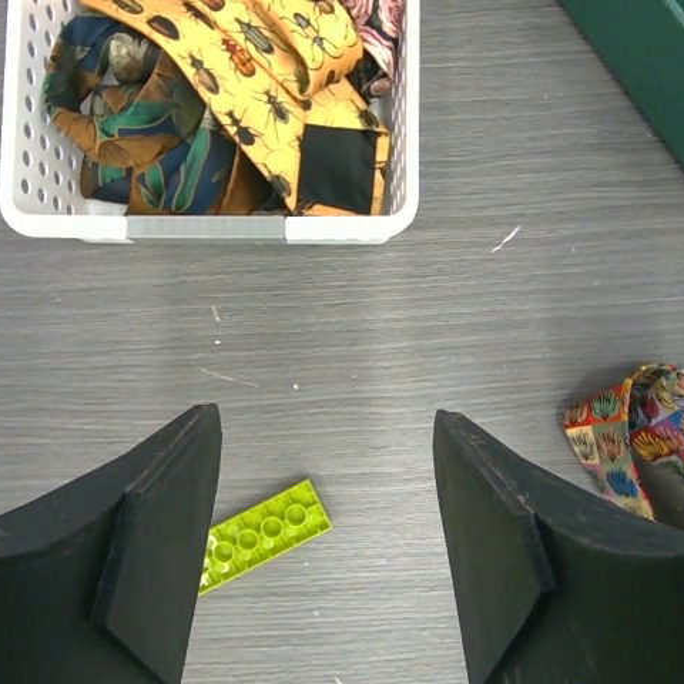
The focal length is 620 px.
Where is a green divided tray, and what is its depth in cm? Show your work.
Pixel: (287, 520)
Edges: (242, 513), (267, 560)
Size in pixels = sqrt((267 - 242)**2 + (560 - 513)**2) = 53 px
True size ~ 3.1 cm
Depth = focal length * true size / size in pixels = 620 * 3.1 / 53 = 36.3 cm
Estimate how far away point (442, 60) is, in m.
0.393
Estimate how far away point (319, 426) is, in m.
0.380
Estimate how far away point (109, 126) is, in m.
0.309
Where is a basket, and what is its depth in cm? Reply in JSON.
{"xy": [30, 181], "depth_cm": 32.5}
